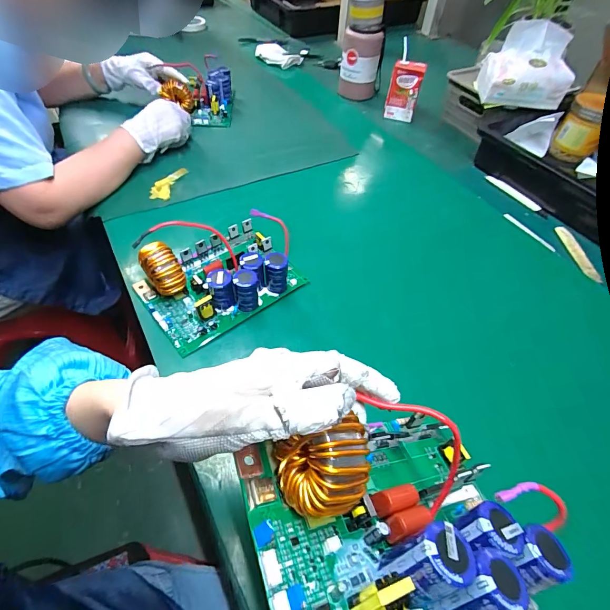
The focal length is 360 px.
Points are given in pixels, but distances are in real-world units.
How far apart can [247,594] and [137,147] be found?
2.163 ft

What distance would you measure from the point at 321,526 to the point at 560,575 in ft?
0.446

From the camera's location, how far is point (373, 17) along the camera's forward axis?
772 mm

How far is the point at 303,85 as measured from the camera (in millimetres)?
962

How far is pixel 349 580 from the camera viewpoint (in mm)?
200

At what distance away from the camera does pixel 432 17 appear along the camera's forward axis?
4.041 ft

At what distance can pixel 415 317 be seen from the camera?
700 millimetres

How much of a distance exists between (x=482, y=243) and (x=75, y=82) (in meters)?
0.924

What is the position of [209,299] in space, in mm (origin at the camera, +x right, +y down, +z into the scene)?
(-115, -7, 431)

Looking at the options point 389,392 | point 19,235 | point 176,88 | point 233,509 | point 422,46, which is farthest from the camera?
point 422,46

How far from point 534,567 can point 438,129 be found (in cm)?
84.0

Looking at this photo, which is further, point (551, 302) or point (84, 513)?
point (84, 513)

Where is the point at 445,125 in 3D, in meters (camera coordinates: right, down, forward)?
(0.318, -0.407, 0.805)

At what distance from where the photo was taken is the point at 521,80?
65.4 cm

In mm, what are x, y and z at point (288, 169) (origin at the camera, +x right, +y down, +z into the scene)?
(-31, -256, 672)

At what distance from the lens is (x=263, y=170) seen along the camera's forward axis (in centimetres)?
66.7

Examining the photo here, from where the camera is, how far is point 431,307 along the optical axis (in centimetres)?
69.1

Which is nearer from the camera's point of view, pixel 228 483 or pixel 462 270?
pixel 228 483

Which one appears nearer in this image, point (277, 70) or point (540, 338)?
point (540, 338)

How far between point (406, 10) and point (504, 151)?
3.355ft

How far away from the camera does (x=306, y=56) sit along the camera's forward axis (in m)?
1.051

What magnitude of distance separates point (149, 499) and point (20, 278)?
0.681 metres

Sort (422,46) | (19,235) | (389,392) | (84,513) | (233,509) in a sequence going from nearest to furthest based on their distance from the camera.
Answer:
(389,392)
(233,509)
(19,235)
(84,513)
(422,46)
